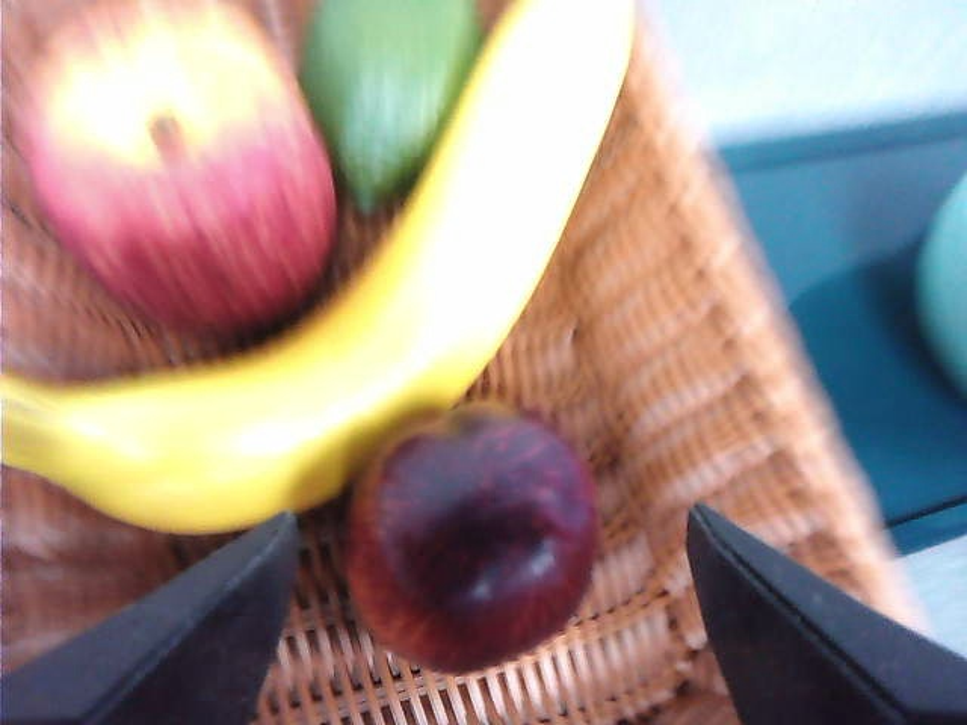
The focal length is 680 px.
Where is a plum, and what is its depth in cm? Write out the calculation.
Location: (470, 535)
Edge pixels: (471, 405), (471, 671)
Apparent span = 671 − 405 = 266 px
True span ≈ 5.7 cm
Depth = focal length × true span ÷ apparent span = 680 × 5.7 ÷ 266 = 14.6 cm
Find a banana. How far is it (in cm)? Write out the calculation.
Location: (408, 286)
Edge pixels: (80, 498), (612, 110)
Apparent span = √((612 − 80)² + (498 − 110)²) = 658 px
True span ≈ 16.7 cm
Depth = focal length × true span ÷ apparent span = 680 × 16.7 ÷ 658 = 17.3 cm
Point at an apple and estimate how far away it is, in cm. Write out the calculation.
Location: (173, 166)
Edge pixels: (49, 218), (309, 112)
Apparent span = √((309 − 49)² + (218 − 112)²) = 281 px
True span ≈ 6.6 cm
Depth = focal length × true span ÷ apparent span = 680 × 6.6 ÷ 281 = 16.0 cm
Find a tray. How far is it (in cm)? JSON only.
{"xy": [845, 302], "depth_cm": 26.3}
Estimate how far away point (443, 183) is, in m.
0.191
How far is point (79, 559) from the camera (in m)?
0.157
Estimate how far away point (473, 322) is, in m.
0.180
